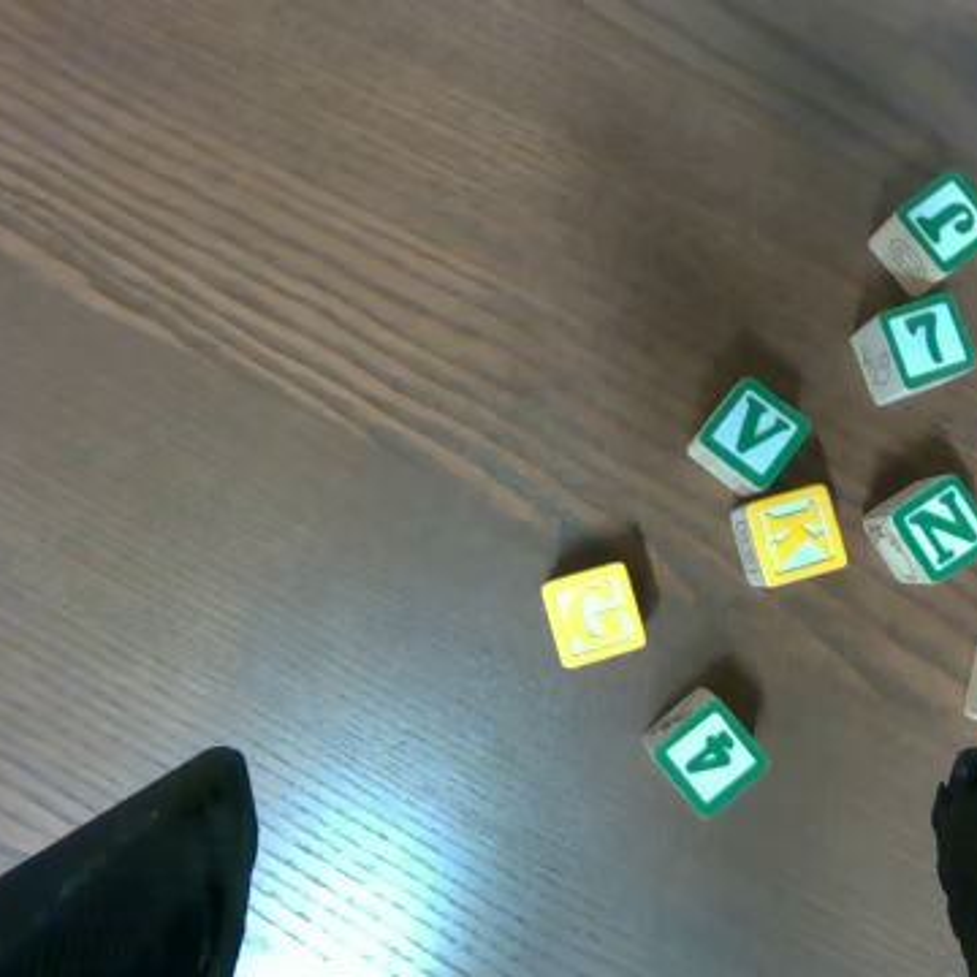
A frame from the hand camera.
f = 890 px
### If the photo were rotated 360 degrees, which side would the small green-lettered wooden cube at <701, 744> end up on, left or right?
right

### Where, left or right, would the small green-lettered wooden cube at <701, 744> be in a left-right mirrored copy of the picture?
left

